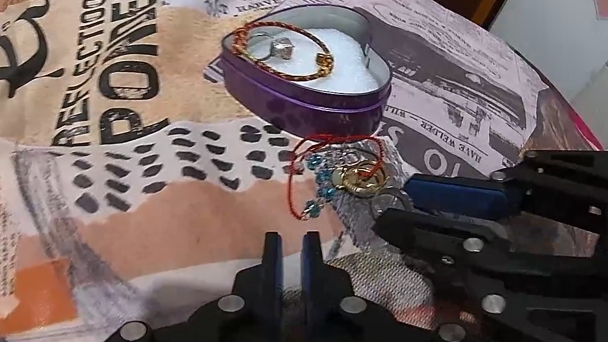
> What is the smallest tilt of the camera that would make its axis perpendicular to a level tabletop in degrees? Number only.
37
